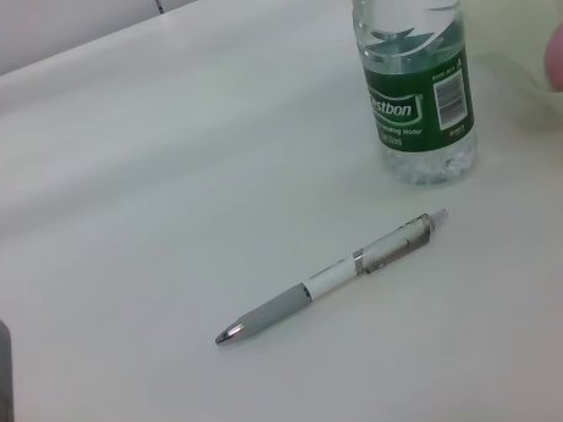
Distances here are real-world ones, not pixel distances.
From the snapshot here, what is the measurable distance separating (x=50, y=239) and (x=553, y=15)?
0.397m

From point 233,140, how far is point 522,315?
0.275 m

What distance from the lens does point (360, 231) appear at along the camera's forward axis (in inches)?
17.20

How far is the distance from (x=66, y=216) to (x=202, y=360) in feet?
0.668

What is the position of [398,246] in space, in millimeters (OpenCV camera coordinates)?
(65, 20, 409)

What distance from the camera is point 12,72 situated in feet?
2.638

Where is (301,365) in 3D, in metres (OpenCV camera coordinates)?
(0.010, 0.077, 0.368)

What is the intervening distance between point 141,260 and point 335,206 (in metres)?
0.128

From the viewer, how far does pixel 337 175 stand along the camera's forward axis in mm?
489

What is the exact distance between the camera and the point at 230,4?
79.6 cm

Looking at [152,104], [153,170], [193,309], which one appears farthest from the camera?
[152,104]

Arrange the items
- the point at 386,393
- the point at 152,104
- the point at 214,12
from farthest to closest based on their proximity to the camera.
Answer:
the point at 214,12 > the point at 152,104 > the point at 386,393

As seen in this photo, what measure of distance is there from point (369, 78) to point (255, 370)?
0.177m

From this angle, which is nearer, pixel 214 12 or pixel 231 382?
pixel 231 382

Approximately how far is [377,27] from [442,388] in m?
0.190

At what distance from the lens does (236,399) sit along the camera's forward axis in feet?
1.186

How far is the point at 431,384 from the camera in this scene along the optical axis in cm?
33.8

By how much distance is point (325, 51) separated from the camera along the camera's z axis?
642mm

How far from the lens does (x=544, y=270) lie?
1.232 ft

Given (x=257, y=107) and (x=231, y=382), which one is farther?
(x=257, y=107)

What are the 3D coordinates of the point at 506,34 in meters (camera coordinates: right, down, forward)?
(0.160, -0.126, 0.527)

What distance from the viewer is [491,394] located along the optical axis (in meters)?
0.326

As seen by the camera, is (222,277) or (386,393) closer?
(386,393)
